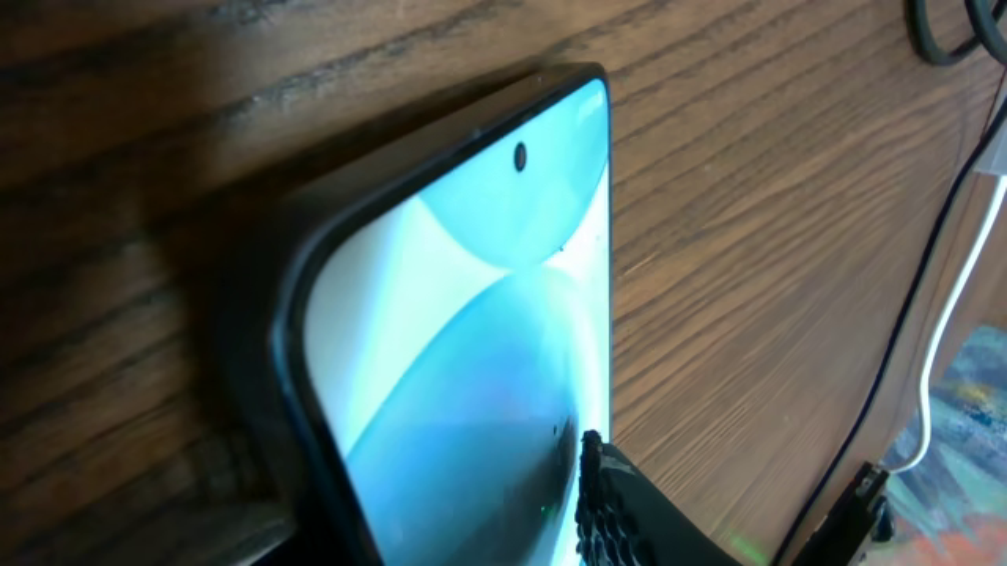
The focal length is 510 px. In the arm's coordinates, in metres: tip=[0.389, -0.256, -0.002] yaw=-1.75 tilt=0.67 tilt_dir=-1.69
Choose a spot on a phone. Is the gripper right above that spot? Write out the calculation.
Phone: pixel (414, 332)
Going straight down, the gripper lands at: (499, 464)
Offset right in the picture ≈ -0.019 m
Offset up in the picture ≈ 0.039 m
Picture right, in the arm's axes = (cos(yaw), sin(yaw)) = (cos(-1.75), sin(-1.75)) = (-0.178, -0.984)
Picture up, in the arm's axes = (-sin(yaw), cos(yaw)) = (0.984, -0.178)
Move = offset right × picture right + offset up × picture up = -0.019 × (-0.178, -0.984) + 0.039 × (0.984, -0.178) = (0.042, 0.012) m
New position = tip + move = (0.389, -0.256) + (0.042, 0.012) = (0.431, -0.244) m
Length of the move = √(0.042² + 0.012²) = 0.044 m
Lined up (within 0.02 m)? 0.044 ≥ 0.02, so no
